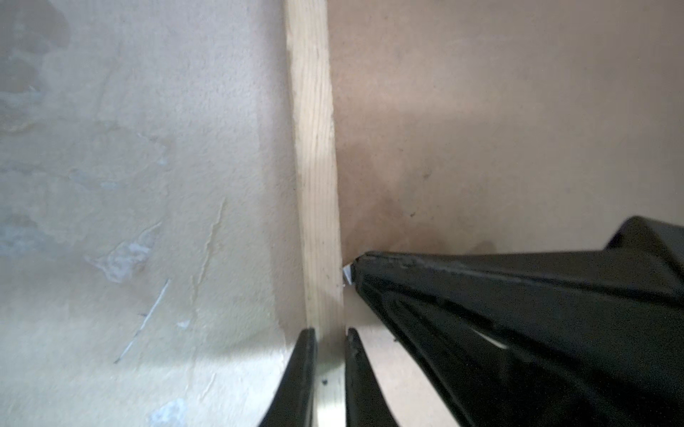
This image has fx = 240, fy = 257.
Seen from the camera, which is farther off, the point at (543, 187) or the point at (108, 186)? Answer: Of the point at (543, 187) and the point at (108, 186), the one sitting further away is the point at (543, 187).
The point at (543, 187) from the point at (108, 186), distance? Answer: The direct distance between the point at (543, 187) and the point at (108, 186) works out to 19.2cm.
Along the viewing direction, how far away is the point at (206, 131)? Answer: As far as I can tell, the point at (206, 131) is 9.6cm from the camera.
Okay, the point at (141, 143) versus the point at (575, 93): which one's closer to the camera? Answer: The point at (141, 143) and the point at (575, 93) differ in depth, and the closer of them is the point at (141, 143).
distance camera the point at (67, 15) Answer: The z-distance from the camera to the point at (67, 15) is 8.4cm.
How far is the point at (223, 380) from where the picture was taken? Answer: In camera coordinates, the point at (223, 380) has a depth of 10.9cm.
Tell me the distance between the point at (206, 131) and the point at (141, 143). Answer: A string stretched from the point at (206, 131) to the point at (141, 143) would measure 2.4cm.
